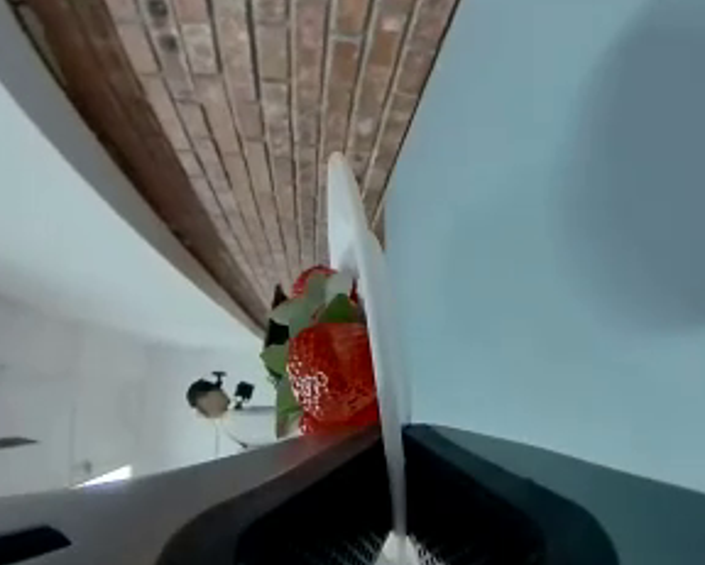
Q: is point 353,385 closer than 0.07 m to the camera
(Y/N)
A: N
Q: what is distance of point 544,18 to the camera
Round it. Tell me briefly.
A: Point 544,18 sits about 0.23 m away.
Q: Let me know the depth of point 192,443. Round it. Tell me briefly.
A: That's 4.04 m.
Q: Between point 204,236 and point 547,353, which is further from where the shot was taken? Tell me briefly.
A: Point 204,236 is more distant.
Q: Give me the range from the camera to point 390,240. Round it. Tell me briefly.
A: Point 390,240 sits about 0.90 m away.
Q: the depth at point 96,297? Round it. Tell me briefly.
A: About 1.88 m from the camera.
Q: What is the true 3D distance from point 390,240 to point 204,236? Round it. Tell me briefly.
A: They're about 0.80 m apart.
